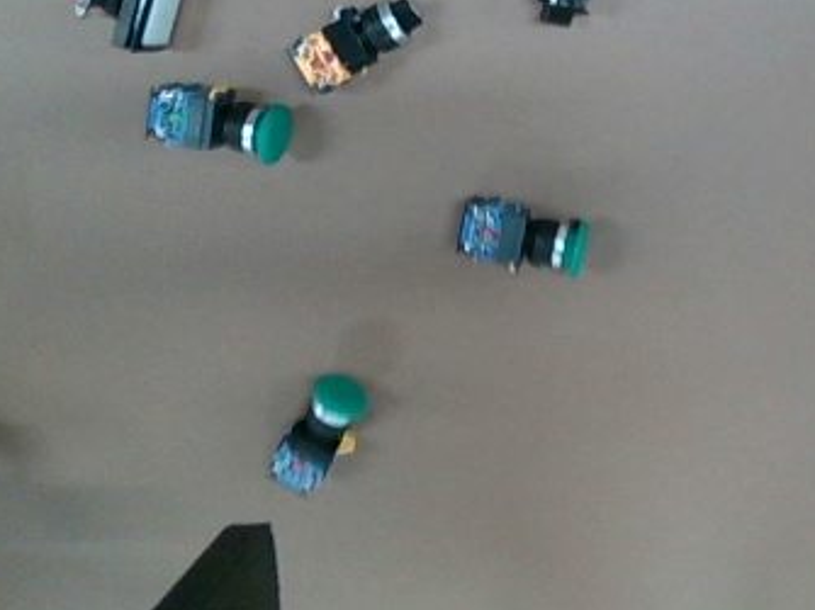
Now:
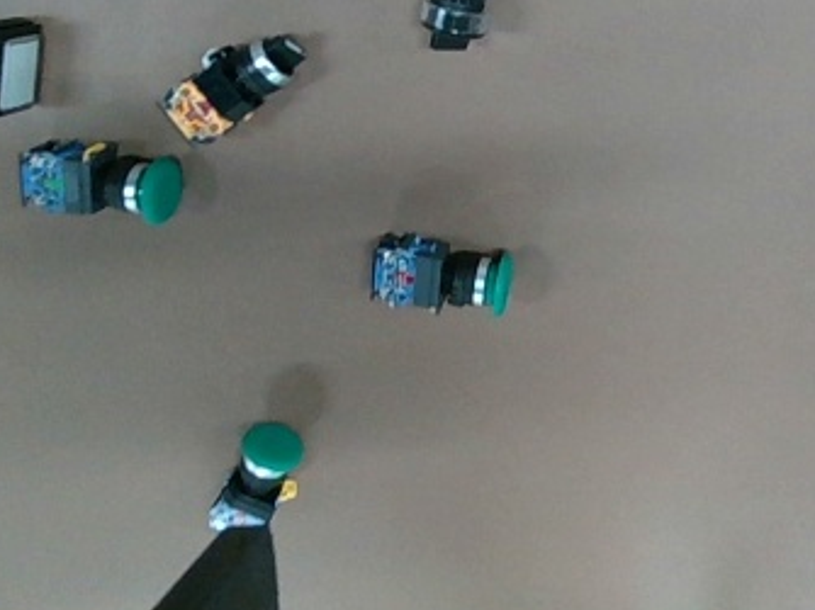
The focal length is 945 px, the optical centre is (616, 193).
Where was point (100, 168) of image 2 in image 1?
[222, 108]
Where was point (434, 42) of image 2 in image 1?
[543, 15]
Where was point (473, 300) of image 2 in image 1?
[551, 261]
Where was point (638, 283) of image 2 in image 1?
[702, 260]
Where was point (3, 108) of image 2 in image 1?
[145, 43]
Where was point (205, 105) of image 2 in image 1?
[330, 55]
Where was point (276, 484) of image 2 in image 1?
[337, 435]
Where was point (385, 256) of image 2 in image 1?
[474, 212]
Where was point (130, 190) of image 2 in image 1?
[248, 130]
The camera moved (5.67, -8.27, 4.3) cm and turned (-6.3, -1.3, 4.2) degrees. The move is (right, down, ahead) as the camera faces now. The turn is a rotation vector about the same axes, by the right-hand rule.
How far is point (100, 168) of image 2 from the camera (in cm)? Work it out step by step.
Same point in image 1: (222, 108)
Lens distortion: small
Without the rotation = (222, 108) rotated by (6.3, 1.3, -4.2) degrees = (233, 32)
Parallax in y = 32 - 168 = -136 px
Pixels from centre = 32 - 193 = -161 px
Depth = (focal length * move down - pixels from centre * move ahead) / parallax = (945 * (-8.27) - (-161) * 4.3) / (-136) = (-7815.15 - (-692.3)) / (-136) = -7122.85 / (-136) = 52.4 cm
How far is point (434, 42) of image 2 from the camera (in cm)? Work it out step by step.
Same point in image 1: (543, 15)
Lens distortion: small
Without the rotation = (543, 15) rotated by (6.3, 1.3, -4.2) degrees = (546, -90)
Parallax in y = -90 - 42 = -132 px
Pixels from centre = -90 - 193 = -283 px
Depth = (focal length * move down - pixels from centre * move ahead) / parallax = (945 * (-8.27) - (-283) * 4.3) / (-132) = (-7815.15 - (-1216.9)) / (-132) = -6598.25 / (-132) = 50.0 cm
